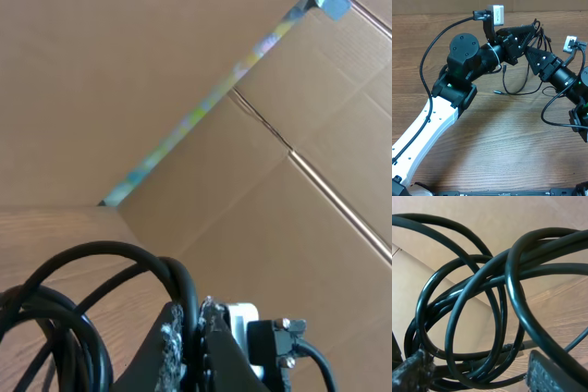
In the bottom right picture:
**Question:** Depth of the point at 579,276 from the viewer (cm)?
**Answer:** It's 56.5 cm away.

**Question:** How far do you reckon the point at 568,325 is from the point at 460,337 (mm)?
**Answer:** It's about 638 mm.

